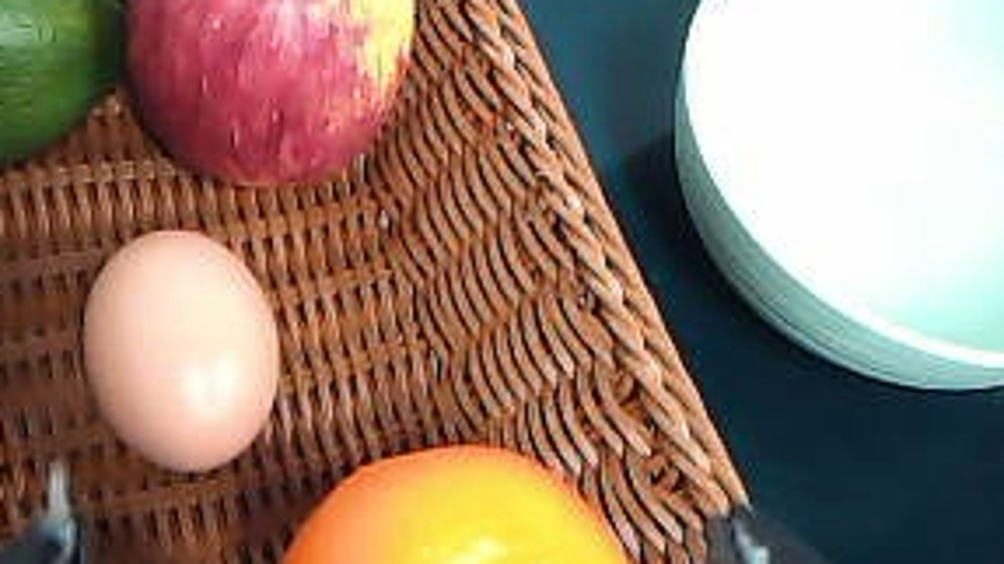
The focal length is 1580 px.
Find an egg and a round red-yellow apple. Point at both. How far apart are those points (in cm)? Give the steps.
Egg: pixel (176, 338), depth ~ 34.6 cm
Round red-yellow apple: pixel (271, 5), depth ~ 36.1 cm
Difference in the image plane ~ 7.7 cm
Depth difference = 36.1 - 34.6 = 1.5 cm
Distance = sqrt(difference in the image plane**2 + depth difference**2) = sqrt(7.7**2 + 1.5**2) = 7.8 cm
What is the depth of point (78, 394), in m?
0.38
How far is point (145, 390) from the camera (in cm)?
34.4
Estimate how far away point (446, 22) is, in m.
0.41
